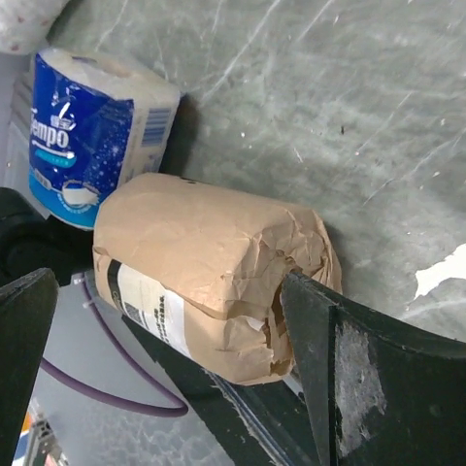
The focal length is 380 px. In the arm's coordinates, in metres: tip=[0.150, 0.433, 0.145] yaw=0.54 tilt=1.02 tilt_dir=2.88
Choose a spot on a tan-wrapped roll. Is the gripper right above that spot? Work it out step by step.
Tan-wrapped roll: pixel (194, 257)
Spot straight below the gripper: (250, 252)
Offset right in the picture ≈ -0.025 m
Offset up in the picture ≈ -0.006 m
Picture right, in the arm's axes = (cos(yaw), sin(yaw)) = (cos(0.54), sin(0.54)) = (0.858, 0.514)
Picture up, in the arm's axes = (-sin(yaw), cos(yaw)) = (-0.514, 0.858)
Move = offset right × picture right + offset up × picture up = -0.025 × (0.858, 0.514) + (-0.006) × (-0.514, 0.858) = (-0.018, -0.018) m
Goal = tip + move = (0.150, 0.433) + (-0.018, -0.018) = (0.132, 0.415) m
Distance to move = √((-0.018)² + (-0.018)²) = 0.025 m
Lined up (within 0.02 m)? 0.025 ≥ 0.02, so no
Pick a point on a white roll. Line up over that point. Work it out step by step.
White roll: pixel (12, 26)
Spot straight below the gripper: (250, 252)
Offset right in the picture ≈ -0.322 m
Offset up in the picture ≈ 0.165 m
Picture right, in the arm's axes = (cos(yaw), sin(yaw)) = (cos(0.54), sin(0.54)) = (0.858, 0.514)
Picture up, in the arm's axes = (-sin(yaw), cos(yaw)) = (-0.514, 0.858)
Move = offset right × picture right + offset up × picture up = -0.322 × (0.858, 0.514) + 0.165 × (-0.514, 0.858) = (-0.361, -0.024) m
Goal = tip + move = (0.150, 0.433) + (-0.361, -0.024) = (-0.211, 0.409) m
Distance to move = √((-0.361)² + (-0.024)²) = 0.362 m
Already lined up (within 0.02 m)? 0.362 ≥ 0.02, so no
